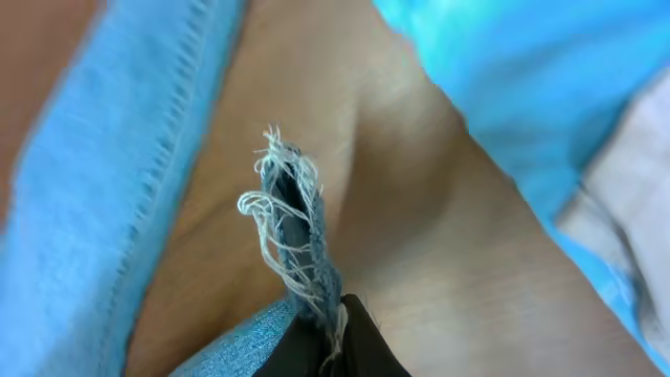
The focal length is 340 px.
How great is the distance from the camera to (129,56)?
0.259 metres

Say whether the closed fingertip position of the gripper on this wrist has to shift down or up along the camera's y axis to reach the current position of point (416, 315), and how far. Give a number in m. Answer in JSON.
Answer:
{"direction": "down", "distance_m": 0.061}

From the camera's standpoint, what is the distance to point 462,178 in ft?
0.709

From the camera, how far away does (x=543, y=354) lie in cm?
23.3

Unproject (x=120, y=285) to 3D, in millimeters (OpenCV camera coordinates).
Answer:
(-207, 97, 331)

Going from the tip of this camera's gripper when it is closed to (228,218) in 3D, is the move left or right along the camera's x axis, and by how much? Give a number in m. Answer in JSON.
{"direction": "left", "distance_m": 0.083}

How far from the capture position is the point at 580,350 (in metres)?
0.225

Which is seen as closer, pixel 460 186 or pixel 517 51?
pixel 517 51

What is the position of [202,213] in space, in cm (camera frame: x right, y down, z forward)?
(-10.7, 2.1, 28.0)

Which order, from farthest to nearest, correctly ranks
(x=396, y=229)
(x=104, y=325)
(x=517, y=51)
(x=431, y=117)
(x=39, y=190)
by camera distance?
(x=104, y=325), (x=39, y=190), (x=396, y=229), (x=431, y=117), (x=517, y=51)

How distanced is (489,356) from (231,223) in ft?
0.718

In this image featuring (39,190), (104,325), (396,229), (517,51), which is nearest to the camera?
(517,51)

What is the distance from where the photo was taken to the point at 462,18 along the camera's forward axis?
185 millimetres

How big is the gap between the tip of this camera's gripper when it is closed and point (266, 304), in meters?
0.212

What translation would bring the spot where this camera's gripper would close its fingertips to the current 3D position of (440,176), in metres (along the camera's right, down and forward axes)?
(0.070, -0.042, 0.125)

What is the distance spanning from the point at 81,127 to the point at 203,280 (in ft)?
0.557

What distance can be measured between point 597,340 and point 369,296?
152mm

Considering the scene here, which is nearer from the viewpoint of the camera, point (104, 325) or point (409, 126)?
point (409, 126)

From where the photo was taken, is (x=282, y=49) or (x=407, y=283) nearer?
(x=282, y=49)

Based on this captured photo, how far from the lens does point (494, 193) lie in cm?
21.3

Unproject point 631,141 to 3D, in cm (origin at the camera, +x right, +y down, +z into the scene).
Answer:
(14.9, -2.2, 16.7)

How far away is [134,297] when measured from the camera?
1.084 feet

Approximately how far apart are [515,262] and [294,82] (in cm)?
18.9

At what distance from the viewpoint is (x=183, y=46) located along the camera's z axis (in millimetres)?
244

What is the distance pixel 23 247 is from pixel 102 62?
0.237m

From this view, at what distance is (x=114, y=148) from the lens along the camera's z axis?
287 millimetres

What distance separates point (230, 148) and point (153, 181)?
0.273 ft
